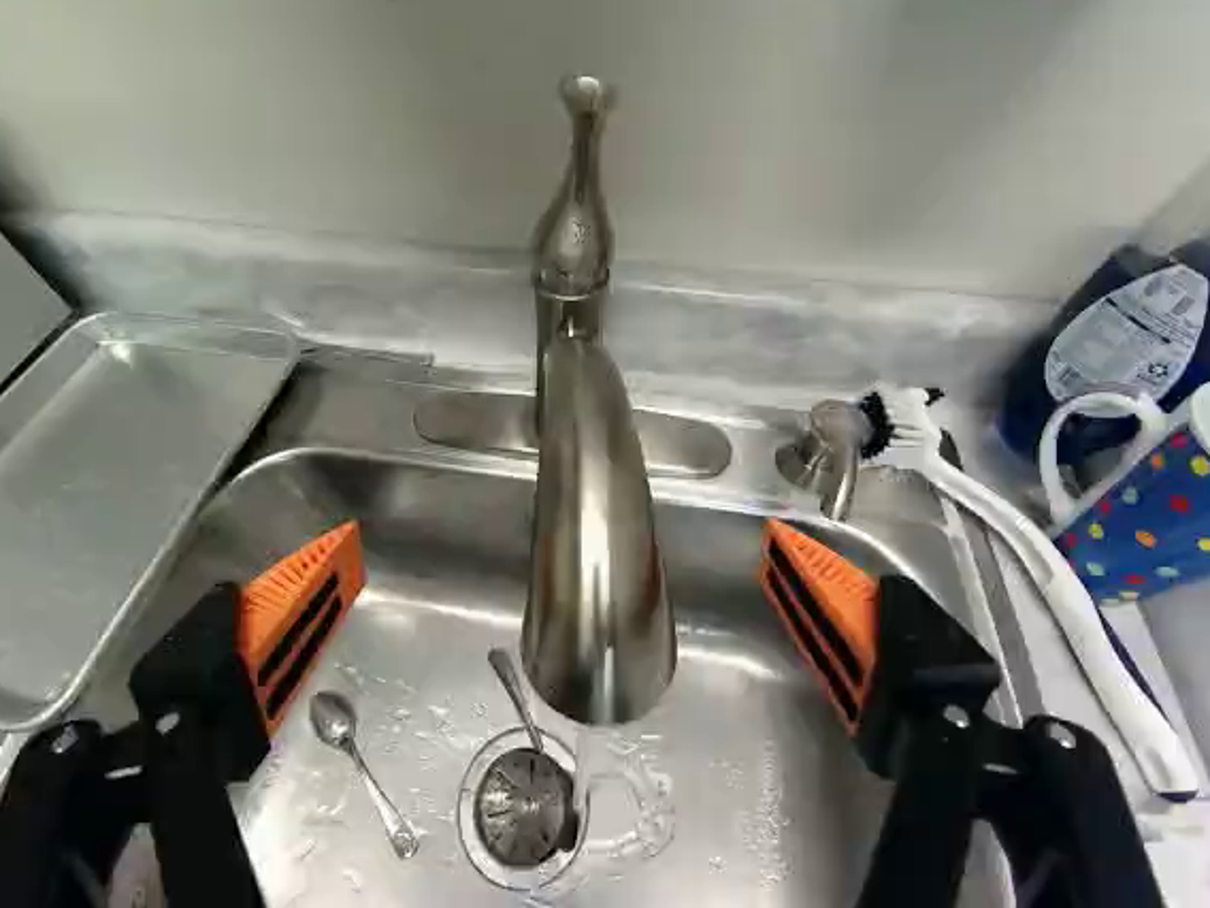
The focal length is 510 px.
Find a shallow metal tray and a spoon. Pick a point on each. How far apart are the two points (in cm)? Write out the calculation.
Shallow metal tray: at (1, 576), depth ≈ 35.0 cm
Spoon: at (333, 715), depth ≈ 47.3 cm
Difference in the image plane ≈ 24.9 cm
Depth difference = 47.3 - 35.0 = 12.3 cm
Total distance = √(difference in the image plane² + depth difference²) = √(24.9² + 12.3²) = 27.8 cm
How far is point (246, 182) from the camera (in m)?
0.408
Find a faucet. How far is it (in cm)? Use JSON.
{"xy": [597, 636], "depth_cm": 15.0}
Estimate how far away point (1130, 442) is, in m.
0.311
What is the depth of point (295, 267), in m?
0.438
